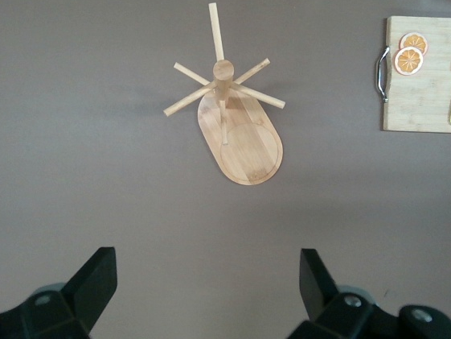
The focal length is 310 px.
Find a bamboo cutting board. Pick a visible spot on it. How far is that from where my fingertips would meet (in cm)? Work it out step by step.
Where the fingertips would meet: pixel (207, 267), depth: about 16.4 cm
Bamboo cutting board: pixel (419, 105), depth: about 64.8 cm
Ahead = object depth - fingertip depth = 64.8 - 16.4 = 48.4 cm
Right of the fingertips: about 41.2 cm
Down from the fingertips: about -15.5 cm
Total distance = sqrt(ahead^2 + right^2 + down^2) = sqrt(48.4^2 + 41.2^2 + (-15.5)^2) = 65.4 cm
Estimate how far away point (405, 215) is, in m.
0.668
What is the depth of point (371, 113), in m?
0.662
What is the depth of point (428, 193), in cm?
66.9
